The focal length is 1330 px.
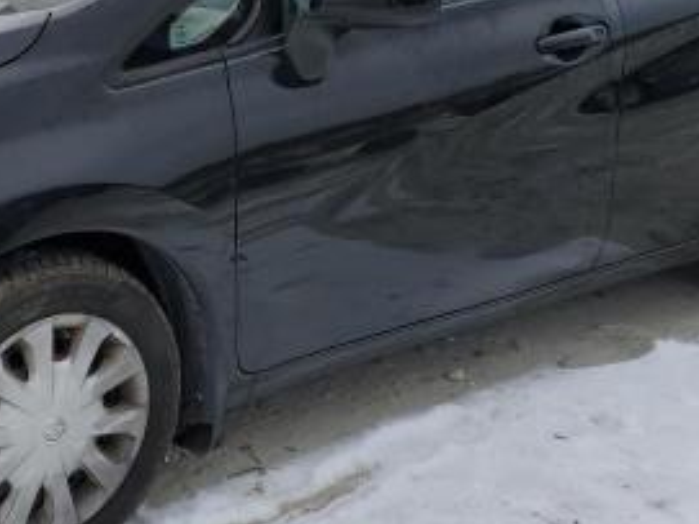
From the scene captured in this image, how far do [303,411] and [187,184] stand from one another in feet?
3.43

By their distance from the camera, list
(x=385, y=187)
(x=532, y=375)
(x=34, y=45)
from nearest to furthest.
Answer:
(x=34, y=45) → (x=385, y=187) → (x=532, y=375)

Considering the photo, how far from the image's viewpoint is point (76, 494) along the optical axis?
277 cm

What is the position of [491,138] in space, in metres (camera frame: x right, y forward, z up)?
(0.35, 3.37, 0.31)

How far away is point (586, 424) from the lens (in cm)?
361

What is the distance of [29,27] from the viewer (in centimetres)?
262

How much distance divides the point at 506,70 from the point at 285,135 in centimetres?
73

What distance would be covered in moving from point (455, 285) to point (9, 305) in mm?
1286

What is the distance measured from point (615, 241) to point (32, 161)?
6.29ft

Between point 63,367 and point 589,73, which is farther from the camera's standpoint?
point 589,73

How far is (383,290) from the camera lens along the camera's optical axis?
3.23 m

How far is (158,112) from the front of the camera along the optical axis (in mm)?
2718

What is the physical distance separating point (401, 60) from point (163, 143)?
2.31 ft

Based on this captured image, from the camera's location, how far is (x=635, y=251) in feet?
13.0

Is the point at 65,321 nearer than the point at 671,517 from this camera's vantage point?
Yes

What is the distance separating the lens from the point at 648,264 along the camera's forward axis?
13.3 feet

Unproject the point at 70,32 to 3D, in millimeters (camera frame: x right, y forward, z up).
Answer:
(-563, 2634, 466)

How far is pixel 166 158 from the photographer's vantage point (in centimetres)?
271

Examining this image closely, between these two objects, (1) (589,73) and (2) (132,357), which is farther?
(1) (589,73)

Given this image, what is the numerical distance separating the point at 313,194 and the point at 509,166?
665 millimetres

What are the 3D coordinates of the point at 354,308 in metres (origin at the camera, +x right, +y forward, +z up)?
(0.01, 3.18, -0.11)

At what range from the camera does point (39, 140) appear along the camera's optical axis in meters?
2.53

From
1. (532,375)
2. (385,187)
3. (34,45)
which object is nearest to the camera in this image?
(34,45)
